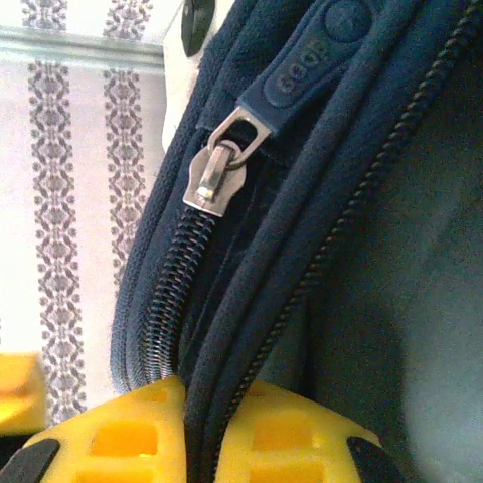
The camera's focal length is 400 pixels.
In this image, would the silver zip slider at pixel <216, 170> be right or left of the bag at pixel <313, 96>?
left
Ignoring horizontal offset, is the silver zip slider down or up from the bag at pixel <313, 96> in the frame?
down
Is the gripper's fingertip position short of the bag at pixel <313, 96> after moving 25 mm forward?
no
